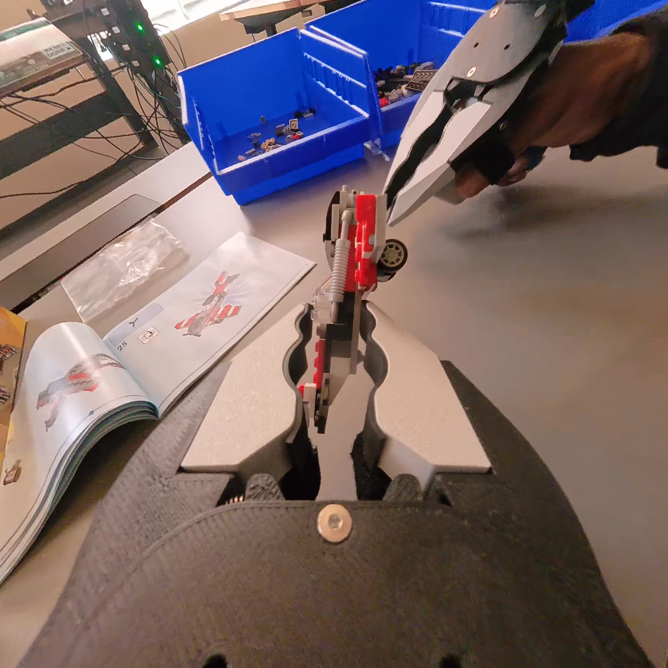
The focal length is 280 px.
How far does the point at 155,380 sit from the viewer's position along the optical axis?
240 mm

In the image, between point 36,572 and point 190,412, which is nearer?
point 190,412

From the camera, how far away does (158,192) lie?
45.9 centimetres

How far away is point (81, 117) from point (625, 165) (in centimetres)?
235.0

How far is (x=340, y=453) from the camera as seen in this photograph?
0.596ft

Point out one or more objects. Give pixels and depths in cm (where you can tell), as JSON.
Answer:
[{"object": "wheel", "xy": [393, 254], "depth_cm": 13.1}, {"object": "grey table", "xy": [506, 325], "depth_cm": 20.9}, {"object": "open instruction booklet", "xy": [173, 332], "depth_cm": 27.0}, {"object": "clear plastic bag", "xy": [122, 263]}]

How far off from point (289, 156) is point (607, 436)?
389 millimetres

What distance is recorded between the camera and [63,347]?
0.754 feet

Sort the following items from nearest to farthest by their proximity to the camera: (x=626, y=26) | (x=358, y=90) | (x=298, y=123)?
(x=626, y=26) → (x=358, y=90) → (x=298, y=123)

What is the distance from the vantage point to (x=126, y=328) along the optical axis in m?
0.283

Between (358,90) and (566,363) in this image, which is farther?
(358,90)

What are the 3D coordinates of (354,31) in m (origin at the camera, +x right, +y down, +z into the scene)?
(0.034, -0.519, 0.481)

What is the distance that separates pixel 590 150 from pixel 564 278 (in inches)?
4.49

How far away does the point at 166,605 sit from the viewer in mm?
41

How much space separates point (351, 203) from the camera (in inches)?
5.27

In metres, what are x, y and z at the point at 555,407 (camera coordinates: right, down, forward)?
(0.136, 0.045, 0.172)

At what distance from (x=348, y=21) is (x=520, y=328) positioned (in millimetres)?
595

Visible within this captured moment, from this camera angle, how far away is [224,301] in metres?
0.283
